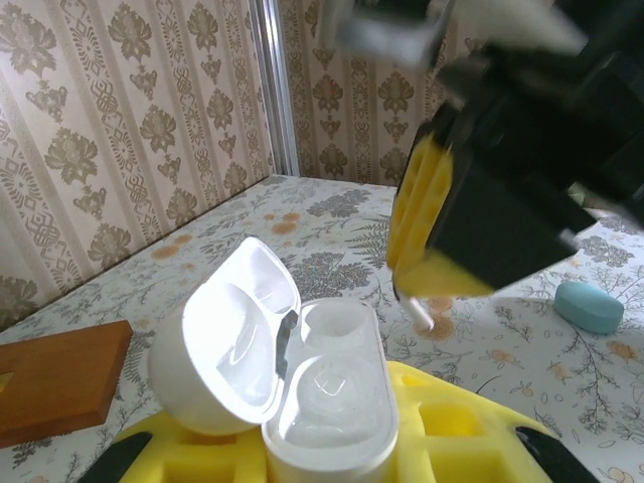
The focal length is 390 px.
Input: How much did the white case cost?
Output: The photo doesn't show what the white case cost, so I can't tell.
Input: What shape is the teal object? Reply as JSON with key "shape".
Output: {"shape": "rounded oval"}
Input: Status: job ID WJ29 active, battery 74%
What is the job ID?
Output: WJ29
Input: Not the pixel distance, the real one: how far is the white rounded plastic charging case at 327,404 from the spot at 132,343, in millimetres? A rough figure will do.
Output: 414 mm
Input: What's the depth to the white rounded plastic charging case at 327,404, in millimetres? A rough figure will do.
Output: 64 mm
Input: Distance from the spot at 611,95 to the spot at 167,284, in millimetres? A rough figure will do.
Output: 508 mm
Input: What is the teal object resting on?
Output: The teal object is resting on a surface with a floral pattern.
